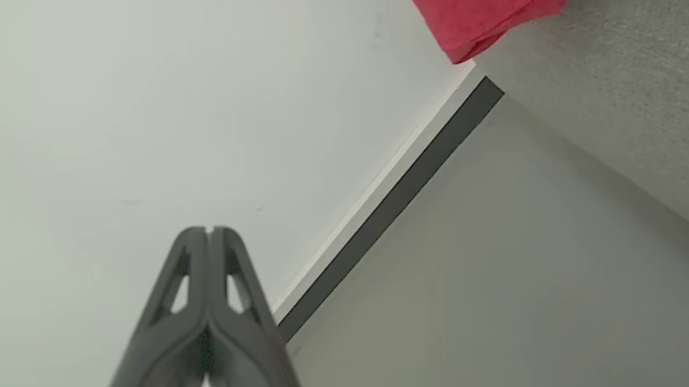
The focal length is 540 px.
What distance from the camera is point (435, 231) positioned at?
2.543 feet

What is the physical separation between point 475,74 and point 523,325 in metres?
0.321

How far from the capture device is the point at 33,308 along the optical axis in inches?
28.94

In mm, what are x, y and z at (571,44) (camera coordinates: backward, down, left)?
(-294, -74, -109)

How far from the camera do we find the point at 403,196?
81.7cm

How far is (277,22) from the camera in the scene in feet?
2.092

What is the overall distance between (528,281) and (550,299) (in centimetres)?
3.4

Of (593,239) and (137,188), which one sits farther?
(137,188)

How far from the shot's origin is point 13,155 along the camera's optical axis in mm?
612

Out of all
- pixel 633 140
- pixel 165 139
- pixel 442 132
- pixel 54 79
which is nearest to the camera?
pixel 633 140

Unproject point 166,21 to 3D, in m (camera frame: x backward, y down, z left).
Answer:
(-0.594, -0.202, 0.204)

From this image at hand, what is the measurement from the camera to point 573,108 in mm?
327

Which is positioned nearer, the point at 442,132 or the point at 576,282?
the point at 576,282

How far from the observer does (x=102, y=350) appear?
816 mm

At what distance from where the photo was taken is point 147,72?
61.6 cm

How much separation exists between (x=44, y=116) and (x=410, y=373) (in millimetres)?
565

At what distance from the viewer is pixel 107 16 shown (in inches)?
22.41

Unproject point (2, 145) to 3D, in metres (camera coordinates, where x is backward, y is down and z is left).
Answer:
(-0.601, -0.064, 0.430)

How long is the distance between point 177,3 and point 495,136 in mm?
446

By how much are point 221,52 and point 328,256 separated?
0.354m

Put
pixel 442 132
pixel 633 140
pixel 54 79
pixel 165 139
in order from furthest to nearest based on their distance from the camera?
pixel 442 132 → pixel 165 139 → pixel 54 79 → pixel 633 140

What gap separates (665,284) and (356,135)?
0.377m

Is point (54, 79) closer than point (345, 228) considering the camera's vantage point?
Yes
